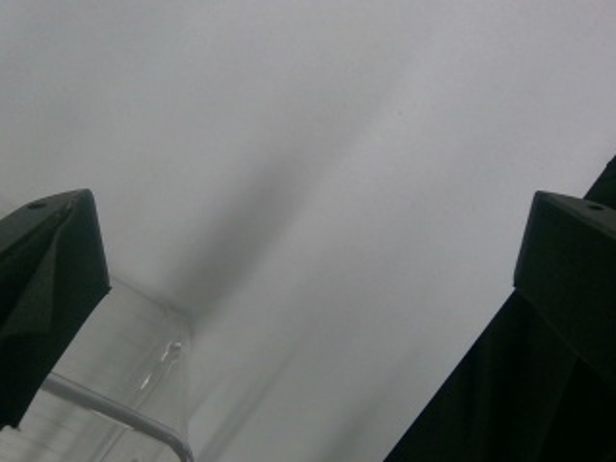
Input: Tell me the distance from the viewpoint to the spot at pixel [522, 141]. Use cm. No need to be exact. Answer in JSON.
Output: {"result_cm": 19}
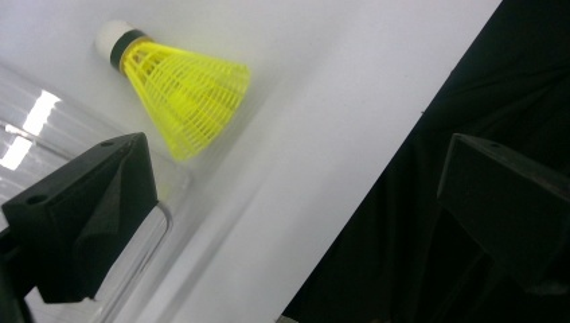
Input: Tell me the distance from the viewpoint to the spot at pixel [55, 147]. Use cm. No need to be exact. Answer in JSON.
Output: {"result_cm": 18}
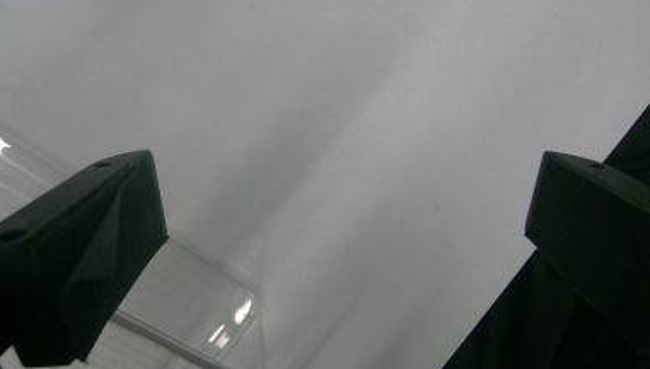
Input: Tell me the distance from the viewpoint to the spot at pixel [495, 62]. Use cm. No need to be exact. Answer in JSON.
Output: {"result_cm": 19}
